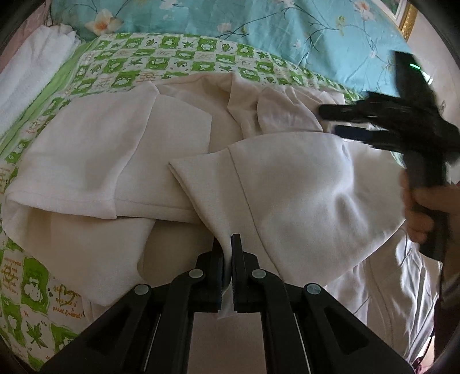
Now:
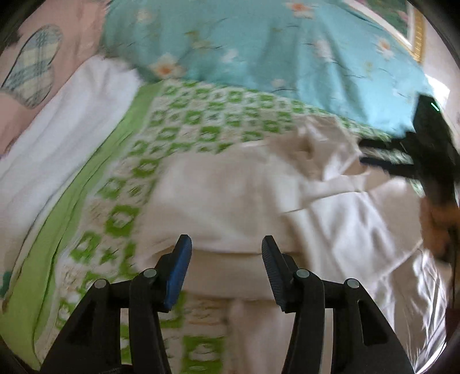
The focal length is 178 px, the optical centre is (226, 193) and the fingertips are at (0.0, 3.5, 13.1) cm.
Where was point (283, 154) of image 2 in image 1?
[204, 88]
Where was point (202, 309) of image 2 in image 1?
[63, 294]
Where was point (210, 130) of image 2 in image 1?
[127, 75]
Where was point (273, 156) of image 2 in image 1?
[186, 91]
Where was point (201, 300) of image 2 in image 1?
[58, 281]
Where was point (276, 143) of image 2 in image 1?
[199, 79]
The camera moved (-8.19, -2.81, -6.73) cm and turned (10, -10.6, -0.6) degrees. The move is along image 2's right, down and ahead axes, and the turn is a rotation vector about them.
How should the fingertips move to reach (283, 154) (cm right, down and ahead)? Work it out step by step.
Match in image 1: (204, 88)
Lens distortion: too large to triangulate
Depth ~ 27.4 cm
Right of the camera ~ 9.3 cm
Down from the camera ~ -6.4 cm
Offset = (right, down, depth) - fingertips = (9.3, -6.4, 27.4) - (0.0, 3.5, 13.1) = (9.3, -9.9, 14.3) cm
Would the fingertips close on that exact spot? no
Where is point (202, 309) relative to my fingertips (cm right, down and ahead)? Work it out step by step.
Match in image 1: (63, 294)
Lens distortion: too large to triangulate
Depth ~ 14.3 cm
Right of the camera ~ -2.2 cm
Down from the camera ~ 11.1 cm
Offset = (right, down, depth) - fingertips = (-2.2, 11.1, 14.3) - (0.0, 3.5, 13.1) = (-2.2, 7.6, 1.2) cm
Would the fingertips close on that exact spot? no
